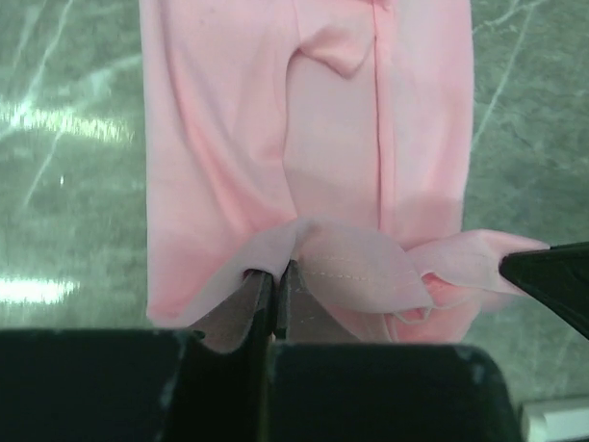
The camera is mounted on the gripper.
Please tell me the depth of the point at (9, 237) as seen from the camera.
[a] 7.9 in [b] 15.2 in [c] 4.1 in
a
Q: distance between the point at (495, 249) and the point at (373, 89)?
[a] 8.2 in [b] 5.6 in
b
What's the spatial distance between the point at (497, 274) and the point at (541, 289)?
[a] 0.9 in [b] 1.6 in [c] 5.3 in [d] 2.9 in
a
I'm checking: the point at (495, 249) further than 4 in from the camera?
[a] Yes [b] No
a
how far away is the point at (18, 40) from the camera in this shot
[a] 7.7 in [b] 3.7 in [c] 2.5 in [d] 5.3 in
a
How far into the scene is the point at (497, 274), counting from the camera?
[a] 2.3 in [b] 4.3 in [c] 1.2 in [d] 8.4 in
d
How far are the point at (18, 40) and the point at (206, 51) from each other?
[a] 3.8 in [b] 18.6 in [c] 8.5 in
a
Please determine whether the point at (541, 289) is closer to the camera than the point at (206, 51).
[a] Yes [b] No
a
